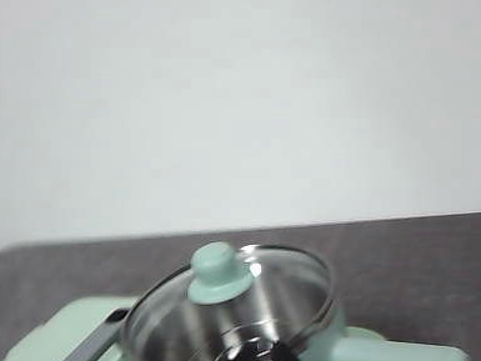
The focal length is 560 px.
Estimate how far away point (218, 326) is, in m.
0.46
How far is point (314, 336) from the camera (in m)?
0.36
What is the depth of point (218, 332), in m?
0.45
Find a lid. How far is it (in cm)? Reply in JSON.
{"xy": [264, 296], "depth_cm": 44.6}
